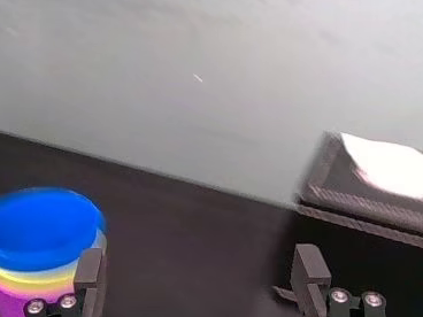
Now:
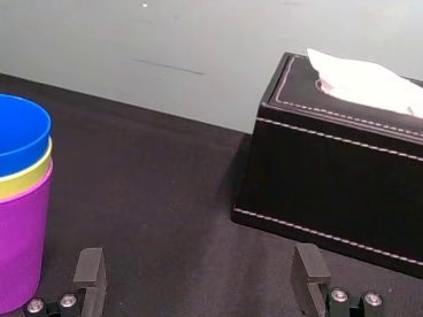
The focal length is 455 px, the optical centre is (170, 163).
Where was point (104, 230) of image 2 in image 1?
[149, 307]
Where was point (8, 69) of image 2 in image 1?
[73, 137]
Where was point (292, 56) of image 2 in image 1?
[329, 137]
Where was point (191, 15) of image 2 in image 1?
[242, 87]
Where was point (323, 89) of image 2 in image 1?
[359, 174]
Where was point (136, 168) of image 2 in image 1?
[183, 244]
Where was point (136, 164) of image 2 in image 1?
[183, 240]
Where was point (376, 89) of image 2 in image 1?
[412, 175]
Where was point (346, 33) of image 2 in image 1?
[397, 102]
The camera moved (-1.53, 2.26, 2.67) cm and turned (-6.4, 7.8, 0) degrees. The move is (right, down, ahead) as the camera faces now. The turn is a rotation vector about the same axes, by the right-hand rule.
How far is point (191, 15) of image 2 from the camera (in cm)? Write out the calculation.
Same point in image 1: (242, 87)
Lens distortion: small
Corrected for the turn = (242, 87) rotated by (6.4, -7.8, 0) degrees = (180, 35)
Parallax in y = 35 - 15 = 20 px
Pixels from centre = 35 - 163 = -128 px
Depth = (focal length * move down - pixels from centre * move ahead) / parallax = (455 * 2.26 - (-128) * 2.67) / 20 = (1028.3 - (-341.76)) / 20 = 1370.06 / 20 = 68.5 cm
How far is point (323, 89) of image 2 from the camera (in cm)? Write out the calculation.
Same point in image 1: (359, 174)
Lens distortion: small
Corrected for the turn = (359, 174) rotated by (6.4, -7.8, 0) degrees = (290, 124)
Parallax in y = 124 - 89 = 35 px
Pixels from centre = 124 - 163 = -39 px
Depth = (focal length * move down - pixels from centre * move ahead) / parallax = (455 * 2.26 - (-39) * 2.67) / 35 = (1028.3 - (-104.13)) / 35 = 1132.43 / 35 = 32.4 cm
